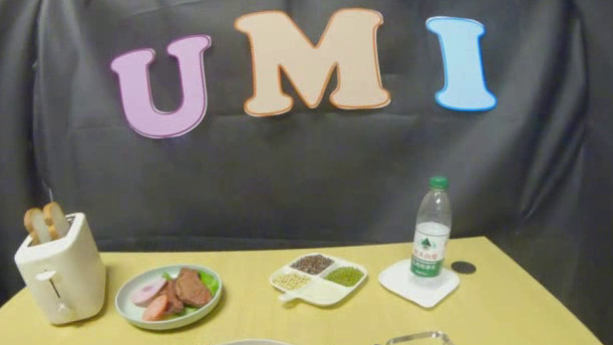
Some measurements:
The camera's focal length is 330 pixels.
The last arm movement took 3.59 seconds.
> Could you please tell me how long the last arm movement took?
3.59 seconds.
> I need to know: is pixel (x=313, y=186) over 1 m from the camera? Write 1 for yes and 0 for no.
0
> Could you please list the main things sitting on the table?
There is a white toaster with bread, a plate of meat-like food, a divided dish of small grains or beans, and a clear bottle with a green cap on a white square plate.
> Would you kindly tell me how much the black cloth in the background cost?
I'm sorry, but I can't tell its price from the photo.
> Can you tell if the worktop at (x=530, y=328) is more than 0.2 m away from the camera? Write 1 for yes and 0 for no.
1
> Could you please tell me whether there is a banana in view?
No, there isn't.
